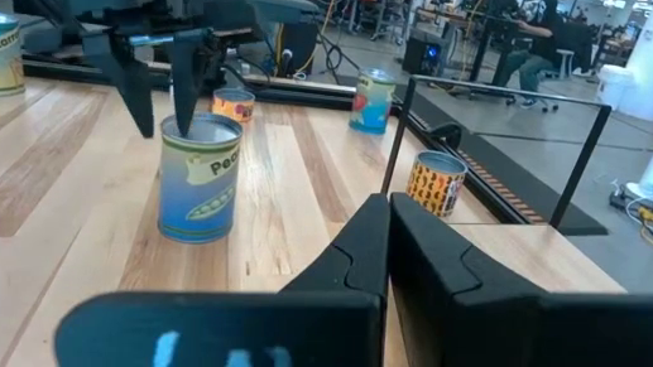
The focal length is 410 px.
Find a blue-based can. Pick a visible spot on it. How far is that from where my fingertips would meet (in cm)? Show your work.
Where the fingertips would meet: at (388, 213), depth ≈ 10.9 cm
Blue-based can: at (200, 154), depth ≈ 32.7 cm
Ahead = object depth − fingertip depth = 32.7 − 10.9 = 21.8 cm
Right of the fingertips ≈ -12.8 cm
Down from the fingertips ≈ -0.9 cm
Distance = √(ahead² + right² + down²) = √(21.8² + (-12.8)² + (-0.9)²) = 25.3 cm
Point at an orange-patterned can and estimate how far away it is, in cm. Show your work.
Location: (438, 169)
Edges: (410, 174), (459, 191)
Size in the image = √((459 − 410)² + (191 − 174)²) = 52 px
Real size ≈ 6.1 cm
Depth = focal length × real size / size in the image = 410 × 6.1 / 52 = 48.1 cm
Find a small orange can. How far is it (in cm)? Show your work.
Location: (234, 101)
Edges: (212, 101), (253, 108)
Size in the image = √((253 − 212)² + (108 − 101)²) = 42 px
Real size ≈ 6.2 cm
Depth = focal length × real size / size in the image = 410 × 6.2 / 42 = 60.5 cm
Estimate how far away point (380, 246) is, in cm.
7.4
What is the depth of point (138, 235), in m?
0.353
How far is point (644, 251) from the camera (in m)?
2.312
